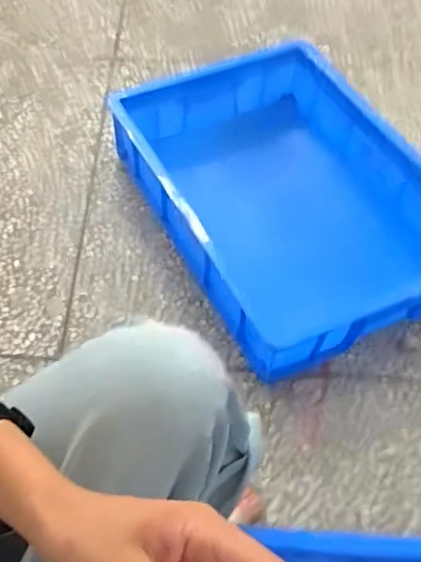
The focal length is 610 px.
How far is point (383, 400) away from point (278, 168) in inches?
18.11

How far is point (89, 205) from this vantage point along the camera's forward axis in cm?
110.0

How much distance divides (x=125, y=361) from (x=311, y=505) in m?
0.492

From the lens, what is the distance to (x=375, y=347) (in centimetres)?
93.2

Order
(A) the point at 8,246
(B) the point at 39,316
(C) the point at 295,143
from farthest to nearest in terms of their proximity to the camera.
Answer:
(C) the point at 295,143, (A) the point at 8,246, (B) the point at 39,316

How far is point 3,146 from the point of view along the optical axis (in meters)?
1.199

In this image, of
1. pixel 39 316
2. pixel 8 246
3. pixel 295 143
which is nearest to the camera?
pixel 39 316

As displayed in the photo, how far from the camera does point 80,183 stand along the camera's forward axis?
1132 mm

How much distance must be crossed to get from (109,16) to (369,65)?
0.601 metres

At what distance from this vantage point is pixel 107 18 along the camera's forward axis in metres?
1.477

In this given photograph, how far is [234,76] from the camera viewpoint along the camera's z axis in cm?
114.6

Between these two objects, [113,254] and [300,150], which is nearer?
[113,254]

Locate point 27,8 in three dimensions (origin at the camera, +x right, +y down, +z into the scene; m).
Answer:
(-0.432, -0.634, 1.472)

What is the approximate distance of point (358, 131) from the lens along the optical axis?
113.3 cm

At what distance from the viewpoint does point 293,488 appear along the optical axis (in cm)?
81.6

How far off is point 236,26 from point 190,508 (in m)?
1.365

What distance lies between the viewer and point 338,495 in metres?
0.817

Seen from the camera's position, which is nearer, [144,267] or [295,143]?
[144,267]

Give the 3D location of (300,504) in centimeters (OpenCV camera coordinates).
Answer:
(12.1, 30.2, 80.5)

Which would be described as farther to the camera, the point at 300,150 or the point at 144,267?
the point at 300,150

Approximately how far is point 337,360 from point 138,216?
0.430 metres

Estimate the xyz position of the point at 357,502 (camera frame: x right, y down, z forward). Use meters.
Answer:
(0.198, 0.300, 0.813)

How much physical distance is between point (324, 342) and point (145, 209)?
1.370ft
